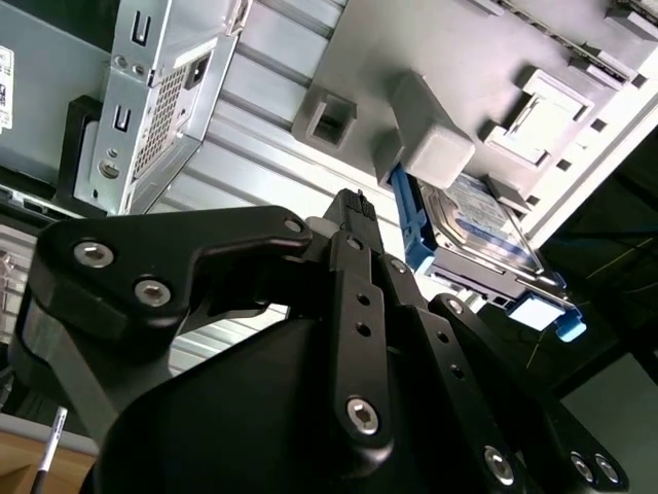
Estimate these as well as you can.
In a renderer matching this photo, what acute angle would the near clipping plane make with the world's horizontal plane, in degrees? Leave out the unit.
35
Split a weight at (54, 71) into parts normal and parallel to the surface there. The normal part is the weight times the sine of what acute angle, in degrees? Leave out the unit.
88
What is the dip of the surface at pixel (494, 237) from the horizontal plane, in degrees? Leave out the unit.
90
